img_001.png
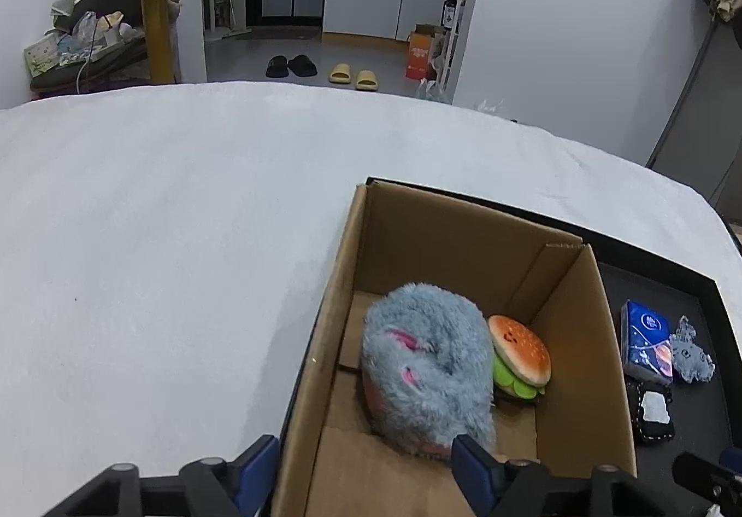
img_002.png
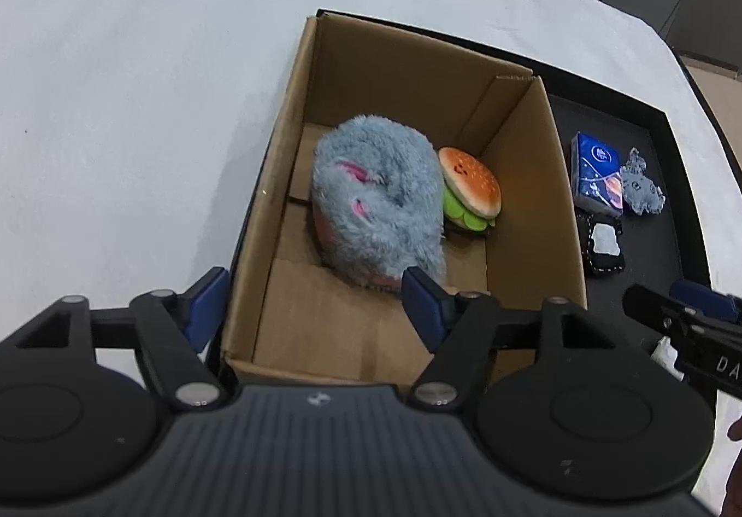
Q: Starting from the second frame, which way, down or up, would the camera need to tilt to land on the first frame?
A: up
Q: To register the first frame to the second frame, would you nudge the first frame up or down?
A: up
